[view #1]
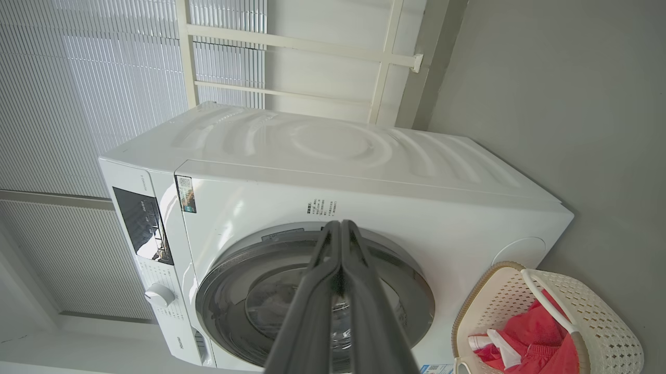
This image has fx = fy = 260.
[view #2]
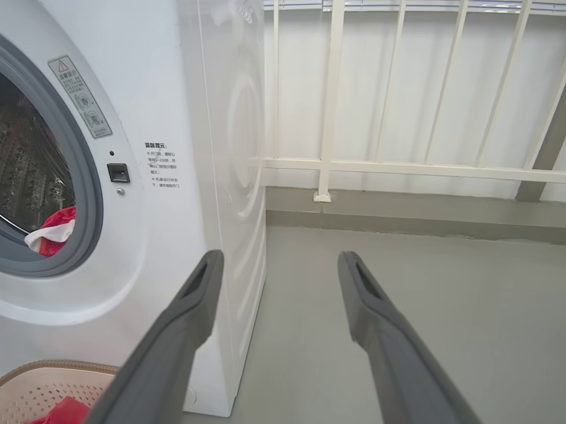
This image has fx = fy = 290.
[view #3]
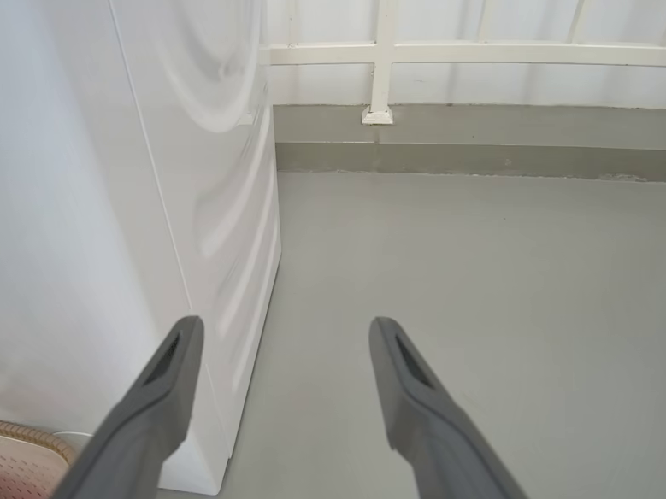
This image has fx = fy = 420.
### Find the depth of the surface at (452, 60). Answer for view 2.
approx. 112.9 cm

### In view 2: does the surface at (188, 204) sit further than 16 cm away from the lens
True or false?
true

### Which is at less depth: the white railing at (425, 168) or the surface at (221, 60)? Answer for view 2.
the surface at (221, 60)

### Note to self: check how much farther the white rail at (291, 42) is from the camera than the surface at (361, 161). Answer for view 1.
approx. 65.8 cm

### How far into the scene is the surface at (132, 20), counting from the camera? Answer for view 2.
approx. 25.7 cm

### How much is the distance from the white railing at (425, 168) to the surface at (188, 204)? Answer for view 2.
approx. 121.3 cm

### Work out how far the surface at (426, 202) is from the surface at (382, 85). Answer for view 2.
approx. 56.0 cm

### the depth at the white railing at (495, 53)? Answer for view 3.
approx. 110.5 cm

